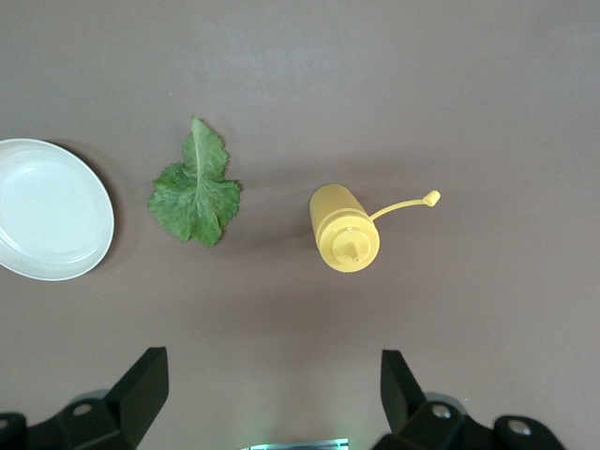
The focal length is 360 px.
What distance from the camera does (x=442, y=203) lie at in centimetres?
52.6

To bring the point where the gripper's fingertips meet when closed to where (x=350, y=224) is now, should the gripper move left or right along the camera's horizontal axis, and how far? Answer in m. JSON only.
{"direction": "right", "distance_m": 0.058}

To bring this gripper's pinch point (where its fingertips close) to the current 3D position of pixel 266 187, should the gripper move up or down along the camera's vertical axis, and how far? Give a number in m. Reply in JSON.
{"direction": "up", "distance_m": 0.115}

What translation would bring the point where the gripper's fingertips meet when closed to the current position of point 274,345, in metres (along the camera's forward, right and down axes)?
(0.425, -0.035, 0.134)

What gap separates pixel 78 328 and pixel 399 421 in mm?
601

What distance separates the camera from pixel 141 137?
19.14 inches

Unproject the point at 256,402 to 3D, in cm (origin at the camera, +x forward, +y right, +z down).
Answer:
(62.2, -7.9, 30.4)

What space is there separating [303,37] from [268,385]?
53.6cm

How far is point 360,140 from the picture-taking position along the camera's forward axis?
496 millimetres

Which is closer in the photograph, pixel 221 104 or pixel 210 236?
pixel 221 104

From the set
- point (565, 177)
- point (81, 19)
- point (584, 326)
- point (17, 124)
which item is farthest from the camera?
point (584, 326)

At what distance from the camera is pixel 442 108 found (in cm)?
48.6

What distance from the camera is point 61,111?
1.550 ft

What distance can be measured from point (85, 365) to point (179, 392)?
15.8cm

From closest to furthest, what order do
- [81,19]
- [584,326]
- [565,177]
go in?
1. [81,19]
2. [565,177]
3. [584,326]

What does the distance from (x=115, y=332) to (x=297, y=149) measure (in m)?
0.406

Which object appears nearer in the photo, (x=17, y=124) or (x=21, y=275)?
(x=17, y=124)

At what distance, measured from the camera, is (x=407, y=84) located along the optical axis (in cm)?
47.6

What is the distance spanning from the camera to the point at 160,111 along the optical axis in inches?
18.78

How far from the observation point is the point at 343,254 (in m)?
0.361

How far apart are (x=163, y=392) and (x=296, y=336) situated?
45.6 centimetres

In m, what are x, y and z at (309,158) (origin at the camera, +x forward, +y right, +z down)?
(0.502, 0.010, -0.093)

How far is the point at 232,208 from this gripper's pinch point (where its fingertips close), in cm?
36.8

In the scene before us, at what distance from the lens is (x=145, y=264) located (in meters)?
0.541

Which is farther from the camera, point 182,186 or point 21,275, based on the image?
point 21,275

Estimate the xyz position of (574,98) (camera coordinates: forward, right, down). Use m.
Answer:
(0.488, 0.369, -0.173)

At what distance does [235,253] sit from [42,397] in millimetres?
423
